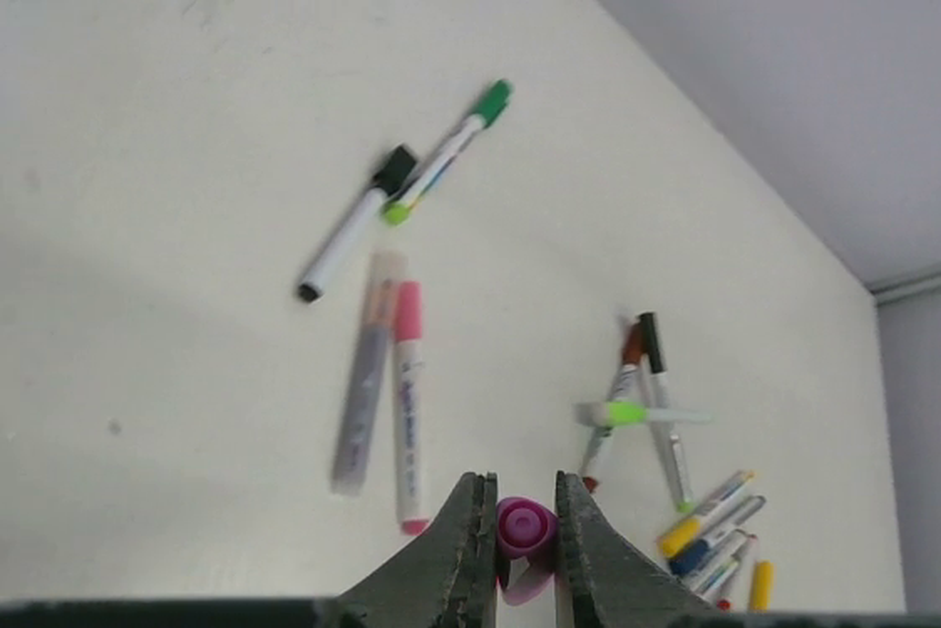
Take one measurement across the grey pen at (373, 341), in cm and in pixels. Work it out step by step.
Real size: about 12.1 cm
Edge pixels: (345, 494), (391, 251)
Size in the image = sqrt((391 - 345)^2 + (494 - 251)^2) = 247 px
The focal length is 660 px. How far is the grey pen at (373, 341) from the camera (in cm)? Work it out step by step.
Depth = focal length * real size / size in the image = 660 * 12.1 / 247 = 32.3 cm
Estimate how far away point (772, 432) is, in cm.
58.8
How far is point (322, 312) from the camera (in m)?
0.295
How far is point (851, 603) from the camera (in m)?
0.639
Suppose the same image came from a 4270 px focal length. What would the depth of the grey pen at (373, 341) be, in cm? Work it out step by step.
Depth = focal length * real size / size in the image = 4270 * 12.1 / 247 = 209.2 cm
